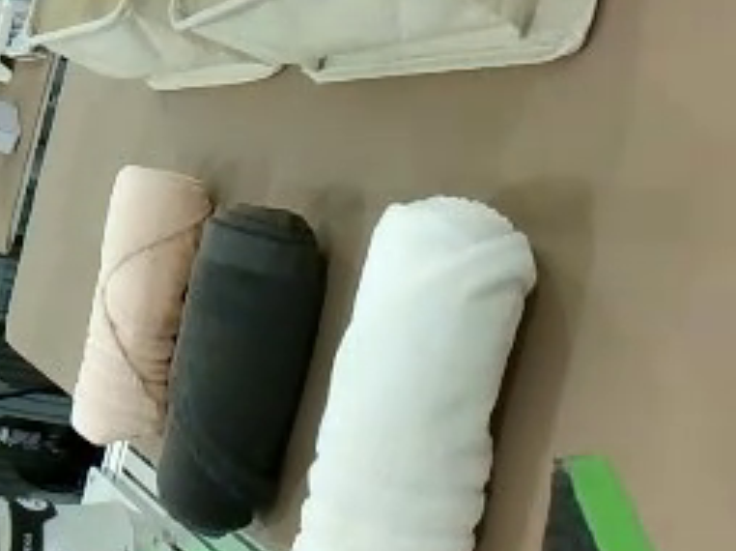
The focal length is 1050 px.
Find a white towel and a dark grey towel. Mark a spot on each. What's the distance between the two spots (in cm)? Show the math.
White towel: pixel (450, 274), depth: about 47.2 cm
Dark grey towel: pixel (256, 282), depth: about 63.2 cm
Offset across the image: about 9.2 cm
Depth offset = 63.2 - 47.2 = 16.0 cm
Total distance = sqrt(offset across the image^2 + depth offset^2) = sqrt(9.2^2 + 16.0^2) = 18.5 cm
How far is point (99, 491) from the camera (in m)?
1.256
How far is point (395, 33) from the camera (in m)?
0.547
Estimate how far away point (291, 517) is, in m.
0.644
